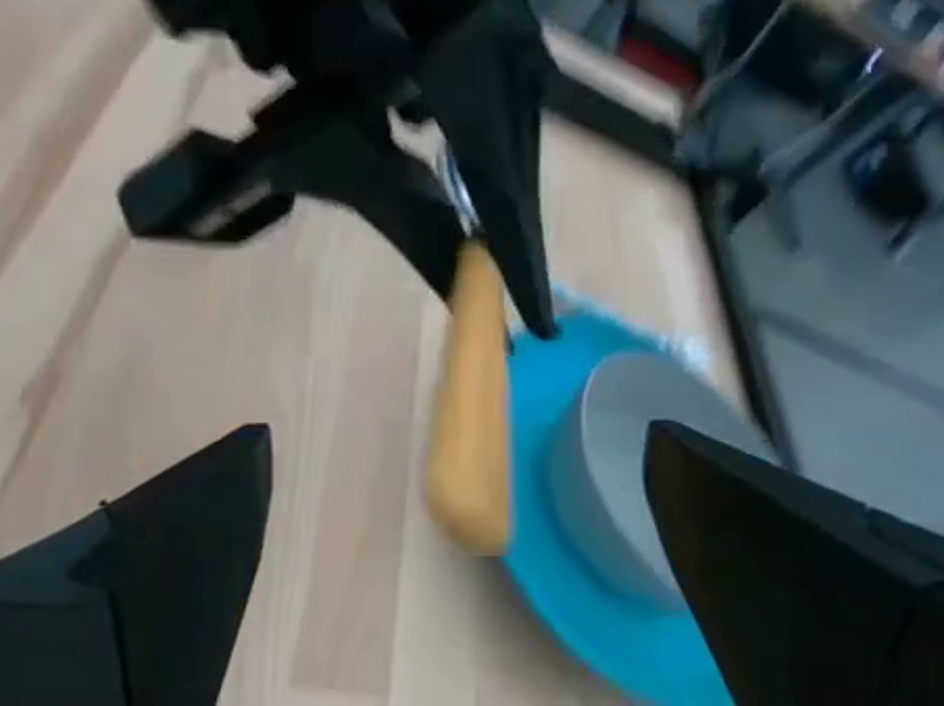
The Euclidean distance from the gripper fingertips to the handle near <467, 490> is 1.7 centimeters.
